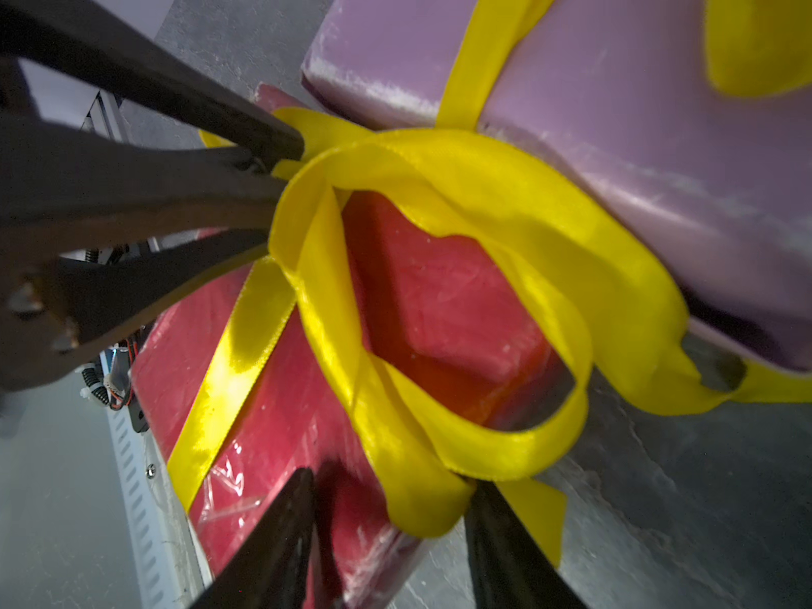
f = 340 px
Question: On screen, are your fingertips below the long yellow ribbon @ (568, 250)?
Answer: Yes.

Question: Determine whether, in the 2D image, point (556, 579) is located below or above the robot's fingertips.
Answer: In the 2D image, point (556, 579) is below the robot's fingertips.

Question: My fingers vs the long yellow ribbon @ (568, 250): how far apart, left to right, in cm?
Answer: For the long yellow ribbon @ (568, 250): 3.6 cm to the right.

